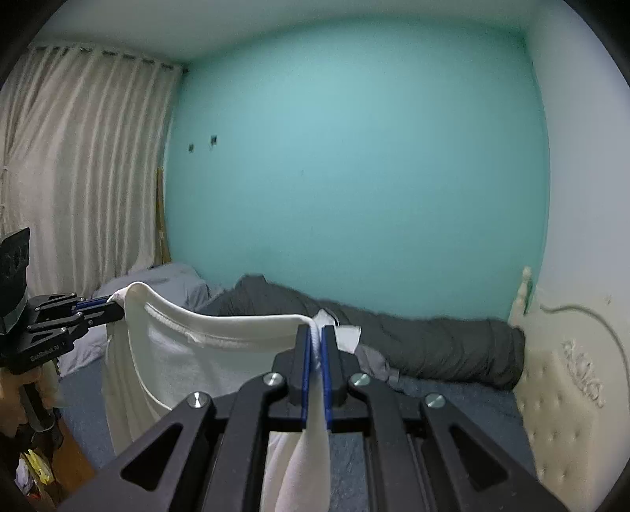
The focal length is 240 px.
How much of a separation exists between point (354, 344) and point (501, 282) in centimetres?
88.7

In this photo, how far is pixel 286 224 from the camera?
4.795 ft

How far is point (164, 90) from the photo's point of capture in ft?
4.572

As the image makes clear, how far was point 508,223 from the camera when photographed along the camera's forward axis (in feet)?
3.175

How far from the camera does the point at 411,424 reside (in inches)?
2.40

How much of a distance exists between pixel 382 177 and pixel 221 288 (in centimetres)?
135.0

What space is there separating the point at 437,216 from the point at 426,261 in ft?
0.817

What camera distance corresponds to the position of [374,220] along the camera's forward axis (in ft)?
4.143

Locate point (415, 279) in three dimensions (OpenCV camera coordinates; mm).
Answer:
(553, 58, 1239)

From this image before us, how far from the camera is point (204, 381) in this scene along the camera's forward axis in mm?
159

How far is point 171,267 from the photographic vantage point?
171.6cm

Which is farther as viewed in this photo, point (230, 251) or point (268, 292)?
point (230, 251)

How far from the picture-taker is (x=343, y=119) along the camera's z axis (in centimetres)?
119.2

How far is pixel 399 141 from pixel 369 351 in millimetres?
1096

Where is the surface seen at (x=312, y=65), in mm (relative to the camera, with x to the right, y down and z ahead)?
(-12, -1322, 1157)

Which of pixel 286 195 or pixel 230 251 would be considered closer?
pixel 286 195

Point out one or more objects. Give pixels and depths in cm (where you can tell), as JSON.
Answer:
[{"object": "rolled dark grey blanket", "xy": [433, 342], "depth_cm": 103.4}, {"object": "cream padded headboard", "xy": [559, 413]}, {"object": "white T-shirt", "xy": [220, 354], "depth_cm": 15.3}]

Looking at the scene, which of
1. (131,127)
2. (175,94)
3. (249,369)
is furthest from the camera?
(175,94)
